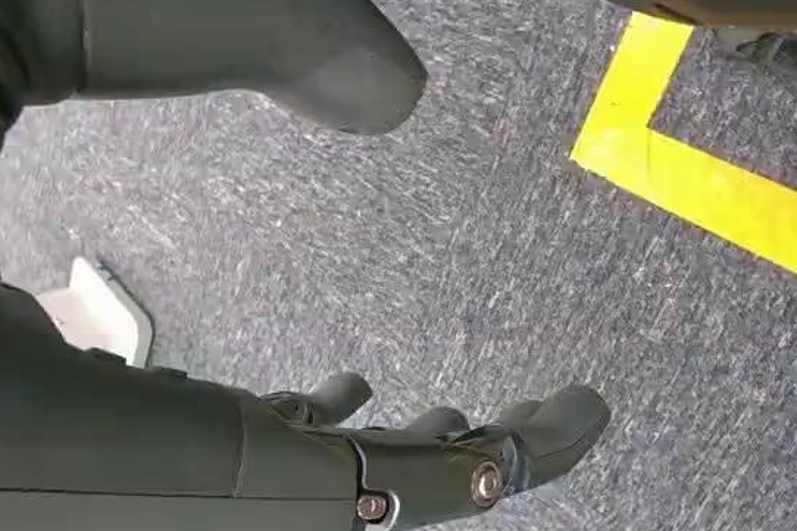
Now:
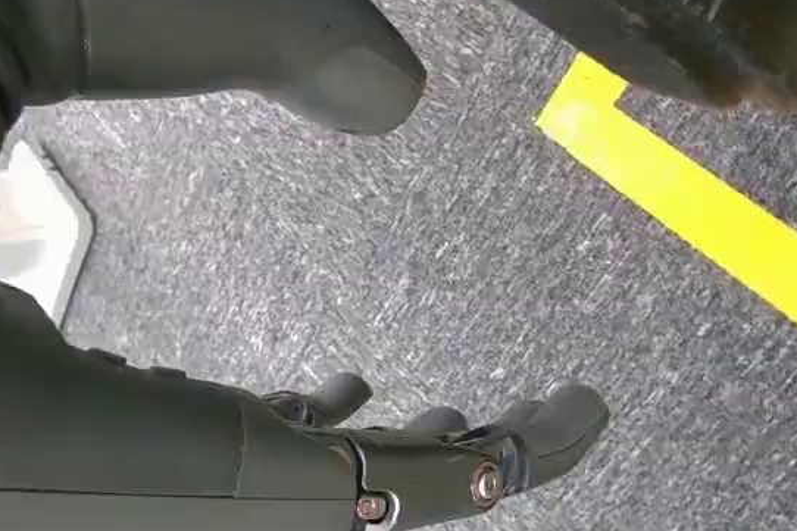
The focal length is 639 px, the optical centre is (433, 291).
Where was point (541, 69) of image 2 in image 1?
[567, 104]
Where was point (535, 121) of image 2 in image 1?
[569, 155]
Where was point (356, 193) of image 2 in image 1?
[400, 256]
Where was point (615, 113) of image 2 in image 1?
[650, 134]
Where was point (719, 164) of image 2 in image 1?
[769, 165]
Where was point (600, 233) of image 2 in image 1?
[655, 256]
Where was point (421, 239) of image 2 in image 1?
[471, 291]
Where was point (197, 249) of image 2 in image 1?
[252, 335]
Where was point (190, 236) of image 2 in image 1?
[245, 323]
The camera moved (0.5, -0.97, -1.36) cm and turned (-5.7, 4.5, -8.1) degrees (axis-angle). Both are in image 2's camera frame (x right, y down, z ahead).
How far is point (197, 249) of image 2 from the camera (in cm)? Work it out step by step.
Match in image 1: (252, 335)
Lens distortion: small
Corrected for the turn = (252, 335) rotated by (5.7, -4.5, 8.1) degrees = (197, 242)
Shift in y = 242 − 249 = -7 px, too small to triangulate
Depth ≈ 96.9 cm
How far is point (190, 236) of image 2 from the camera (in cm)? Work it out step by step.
Match in image 1: (245, 323)
Lens distortion: small
Corrected for the turn = (245, 323) rotated by (5.7, -4.5, 8.1) degrees = (191, 228)
Shift in y = 228 − 236 = -8 px, too small to triangulate
Depth ≈ 97.6 cm
